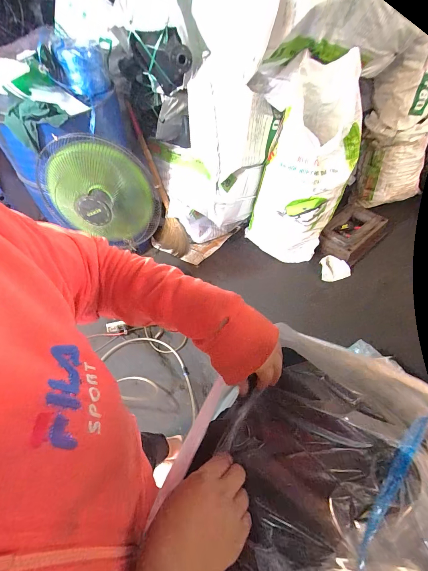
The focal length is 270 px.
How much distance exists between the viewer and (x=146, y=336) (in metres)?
1.456

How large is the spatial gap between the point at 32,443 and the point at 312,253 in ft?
5.575

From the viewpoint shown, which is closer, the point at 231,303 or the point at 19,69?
the point at 231,303

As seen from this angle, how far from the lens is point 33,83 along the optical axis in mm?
1122

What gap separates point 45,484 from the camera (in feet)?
0.529

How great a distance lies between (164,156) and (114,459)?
1705 millimetres

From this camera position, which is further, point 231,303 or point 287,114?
point 287,114

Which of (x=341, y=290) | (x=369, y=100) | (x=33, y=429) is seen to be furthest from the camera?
(x=369, y=100)

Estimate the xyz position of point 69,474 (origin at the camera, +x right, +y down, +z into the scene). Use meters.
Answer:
(-0.092, 0.120, 0.174)

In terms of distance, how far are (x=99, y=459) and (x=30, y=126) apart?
1324 millimetres

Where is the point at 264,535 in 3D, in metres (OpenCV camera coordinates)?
(0.049, 0.243, 0.267)

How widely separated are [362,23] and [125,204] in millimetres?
1236

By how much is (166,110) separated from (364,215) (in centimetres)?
145.0

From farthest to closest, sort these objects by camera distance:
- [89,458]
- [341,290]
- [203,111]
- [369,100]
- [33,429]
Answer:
[369,100] → [341,290] → [203,111] → [89,458] → [33,429]

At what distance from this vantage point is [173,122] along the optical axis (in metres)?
1.588

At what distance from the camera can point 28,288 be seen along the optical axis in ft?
0.680

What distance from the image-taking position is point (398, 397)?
0.391m

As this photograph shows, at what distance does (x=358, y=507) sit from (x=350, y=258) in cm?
158.8

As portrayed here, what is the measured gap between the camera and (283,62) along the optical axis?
1.196 m

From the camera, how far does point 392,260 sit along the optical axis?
1.553m

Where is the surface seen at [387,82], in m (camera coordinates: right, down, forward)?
(1.080, -1.267, 1.709)

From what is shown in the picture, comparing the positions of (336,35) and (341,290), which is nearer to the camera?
(336,35)

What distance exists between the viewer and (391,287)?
4.799ft
